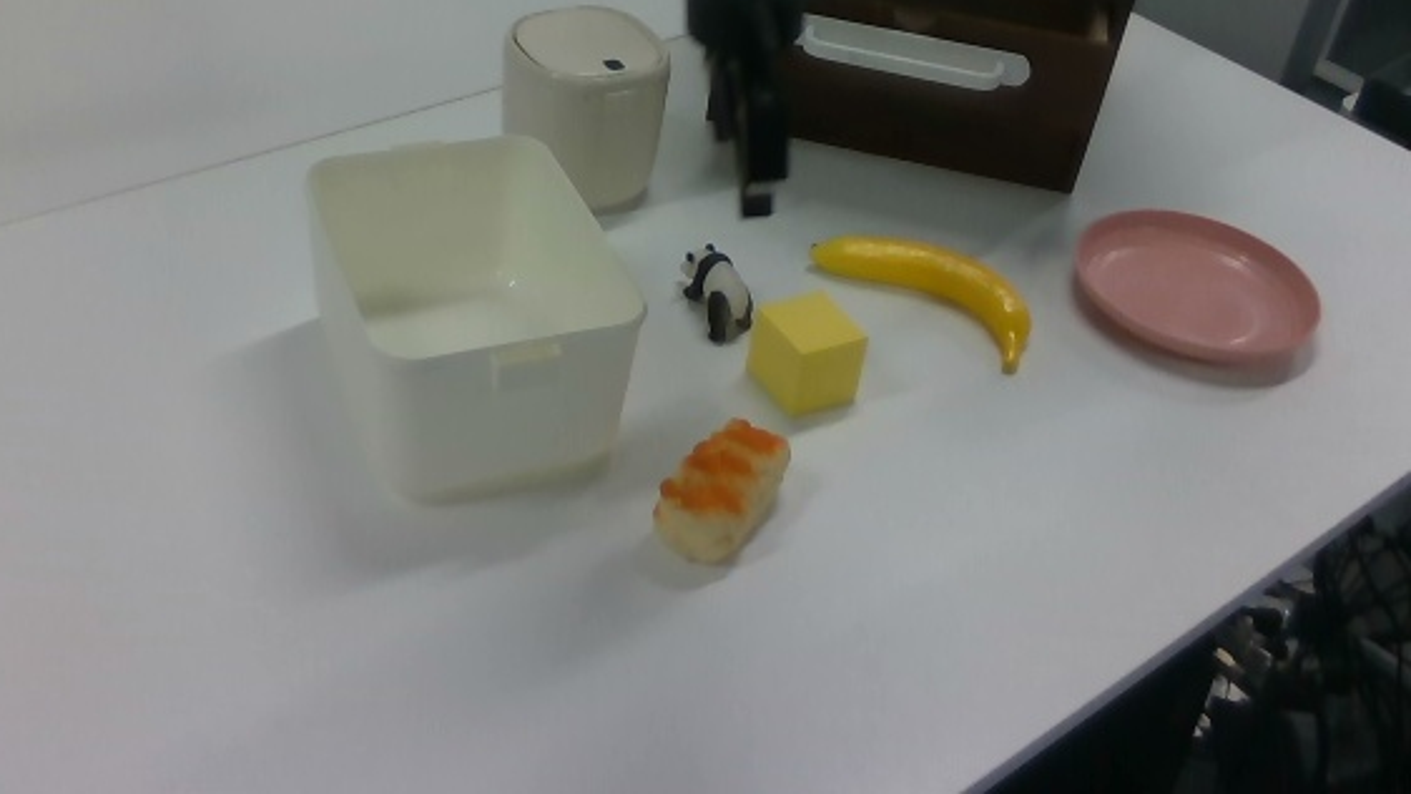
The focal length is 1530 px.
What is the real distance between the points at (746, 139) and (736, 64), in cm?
5.0
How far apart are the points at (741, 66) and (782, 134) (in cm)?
4.8
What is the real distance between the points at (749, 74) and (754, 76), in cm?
0.4
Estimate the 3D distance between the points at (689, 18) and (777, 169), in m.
0.107
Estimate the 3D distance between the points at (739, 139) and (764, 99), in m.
0.047
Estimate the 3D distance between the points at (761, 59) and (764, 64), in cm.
0.4
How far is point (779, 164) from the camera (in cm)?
93.1
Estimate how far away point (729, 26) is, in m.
0.915
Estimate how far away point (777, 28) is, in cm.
91.8
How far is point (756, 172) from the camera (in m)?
0.936
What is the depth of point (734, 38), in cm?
91.8
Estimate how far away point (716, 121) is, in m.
1.050
